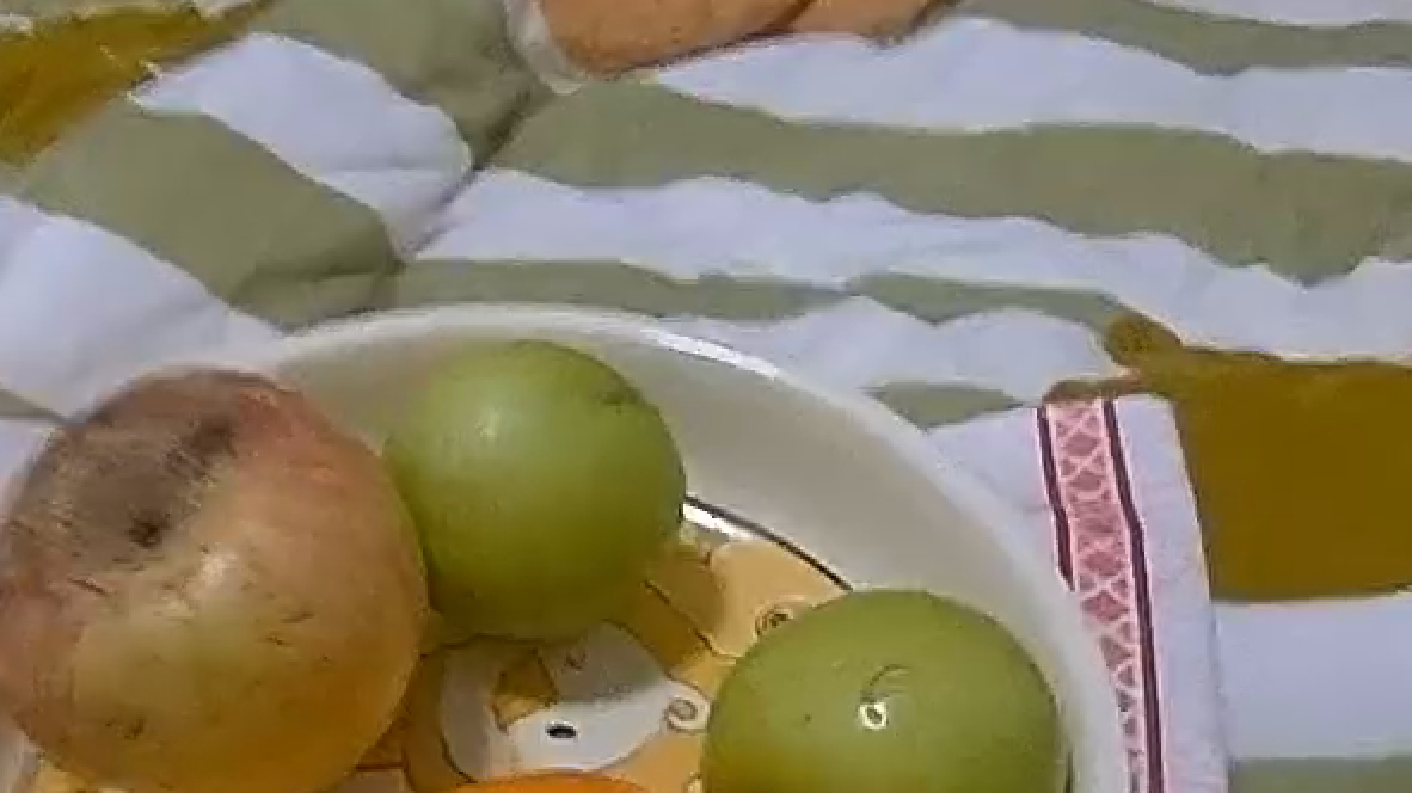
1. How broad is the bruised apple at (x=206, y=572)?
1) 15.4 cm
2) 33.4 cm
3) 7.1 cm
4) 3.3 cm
3)
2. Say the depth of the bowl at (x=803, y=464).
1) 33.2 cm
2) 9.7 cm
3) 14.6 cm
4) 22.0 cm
1)
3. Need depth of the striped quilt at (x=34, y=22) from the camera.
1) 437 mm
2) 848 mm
2)
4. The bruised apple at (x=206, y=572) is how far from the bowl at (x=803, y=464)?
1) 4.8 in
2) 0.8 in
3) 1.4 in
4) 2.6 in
1)
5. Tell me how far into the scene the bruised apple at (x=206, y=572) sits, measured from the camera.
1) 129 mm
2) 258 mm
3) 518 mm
2)
